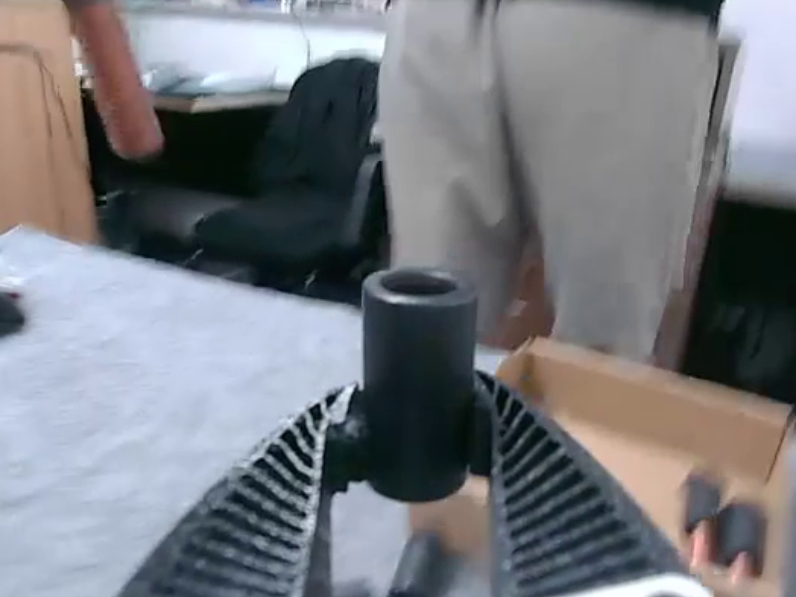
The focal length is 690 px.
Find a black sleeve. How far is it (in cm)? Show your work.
Position in the image: (418, 383)
Opposite edges: (360, 383), (473, 385)
Apparent size = √((473 − 360)² + (385 − 383)²) = 113 px
Actual size ≈ 1.9 cm
Depth = focal length × actual size ÷ apparent size = 690 × 1.9 ÷ 113 = 11.6 cm
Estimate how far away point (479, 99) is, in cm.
59.4
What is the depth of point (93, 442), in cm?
36.7
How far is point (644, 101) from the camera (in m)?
0.557
